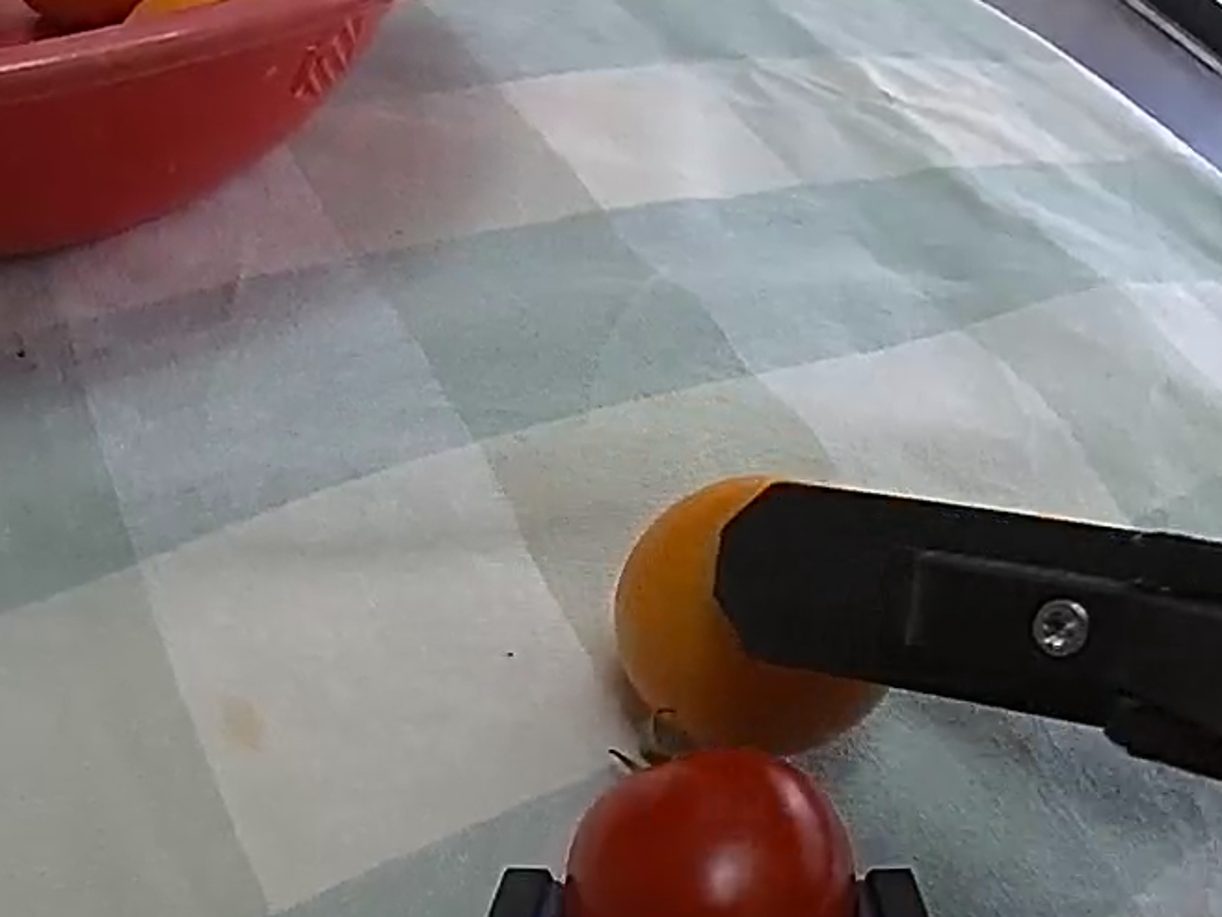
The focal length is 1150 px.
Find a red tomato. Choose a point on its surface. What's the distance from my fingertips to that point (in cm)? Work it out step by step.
Where the fingertips would meet: at (702, 916), depth ≈ 13.1 cm
Red tomato: at (715, 871), depth ≈ 11.1 cm
Ahead = object depth - fingertip depth = 11.1 - 13.1 = -2.0 cm
Right of the fingertips ≈ 0.1 cm
Down from the fingertips ≈ -1.0 cm
Straight-line distance = √(ahead² + right² + down²) = √((-2.0)² + 0.1² + (-1.0)²) = 2.2 cm
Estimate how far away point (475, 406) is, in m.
0.176
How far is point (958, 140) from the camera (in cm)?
28.2
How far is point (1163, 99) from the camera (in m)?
1.701
